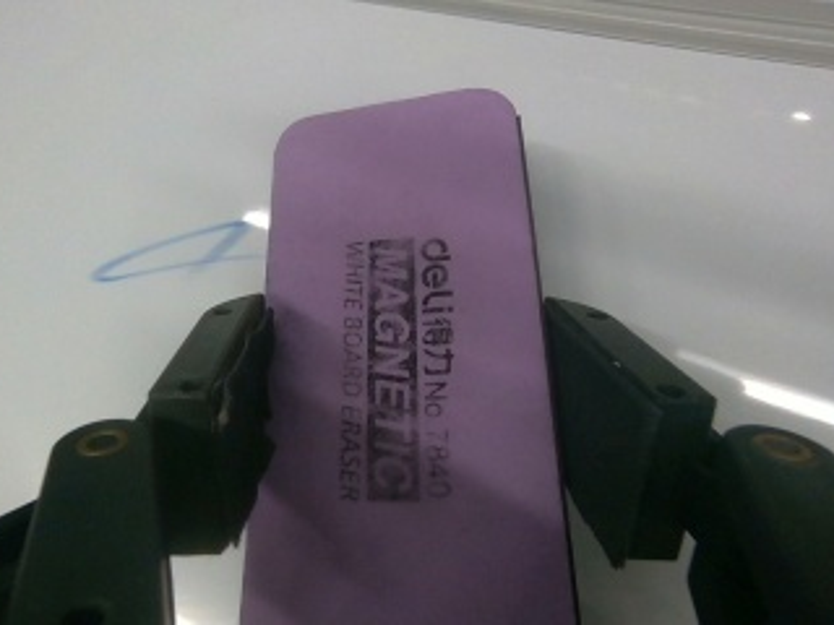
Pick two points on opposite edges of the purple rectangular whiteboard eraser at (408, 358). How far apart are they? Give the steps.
Real span ≈ 4.1 cm
Opposite edges: (274, 358), (543, 358)
Apparent span = 543 - 274 = 269 px
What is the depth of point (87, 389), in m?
0.14
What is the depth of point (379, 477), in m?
0.08
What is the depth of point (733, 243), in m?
0.12
